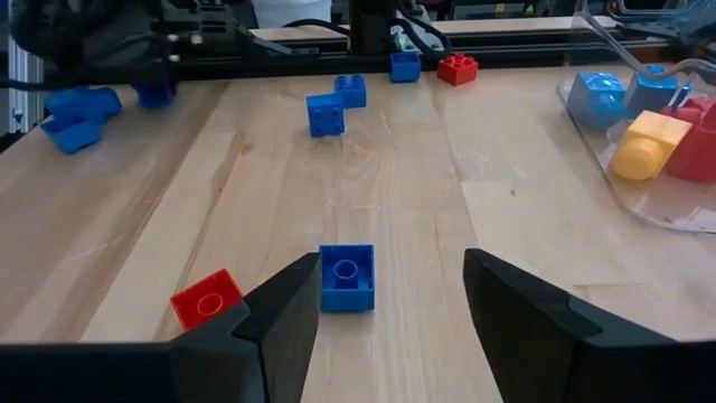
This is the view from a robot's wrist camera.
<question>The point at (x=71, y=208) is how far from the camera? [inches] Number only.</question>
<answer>11.0</answer>
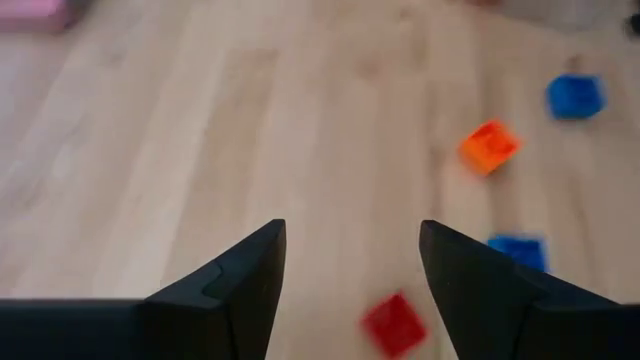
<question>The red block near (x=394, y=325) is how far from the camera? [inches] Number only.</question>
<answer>7.8</answer>
